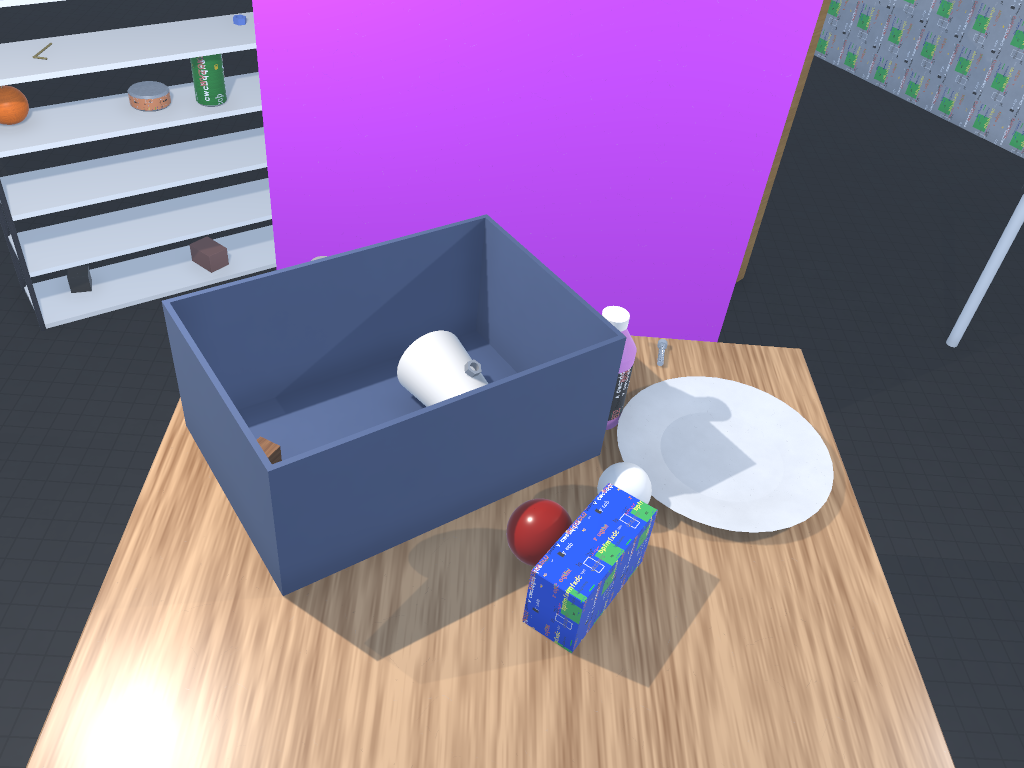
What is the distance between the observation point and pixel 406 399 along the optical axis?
3.491 feet

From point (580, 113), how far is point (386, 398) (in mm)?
580

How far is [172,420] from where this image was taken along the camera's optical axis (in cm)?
100.7

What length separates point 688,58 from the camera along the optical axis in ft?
4.311

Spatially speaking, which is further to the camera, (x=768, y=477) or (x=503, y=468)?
(x=768, y=477)

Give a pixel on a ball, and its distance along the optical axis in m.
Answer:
(536, 529), 0.862 m

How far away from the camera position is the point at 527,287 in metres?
1.036

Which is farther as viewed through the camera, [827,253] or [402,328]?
[827,253]

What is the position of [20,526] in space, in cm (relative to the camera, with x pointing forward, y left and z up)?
(165.0, 89.0, -25.8)

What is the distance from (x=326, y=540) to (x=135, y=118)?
57.24 inches

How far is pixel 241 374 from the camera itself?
0.997m

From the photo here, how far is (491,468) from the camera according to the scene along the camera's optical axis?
3.023 ft

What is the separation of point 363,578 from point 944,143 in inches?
123.01

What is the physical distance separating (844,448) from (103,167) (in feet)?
5.801

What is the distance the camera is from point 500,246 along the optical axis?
1.057 m

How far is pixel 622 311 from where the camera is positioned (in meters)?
0.990

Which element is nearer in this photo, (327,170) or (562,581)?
(562,581)

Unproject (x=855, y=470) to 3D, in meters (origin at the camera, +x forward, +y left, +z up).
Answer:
(1.964, -0.740, -0.186)
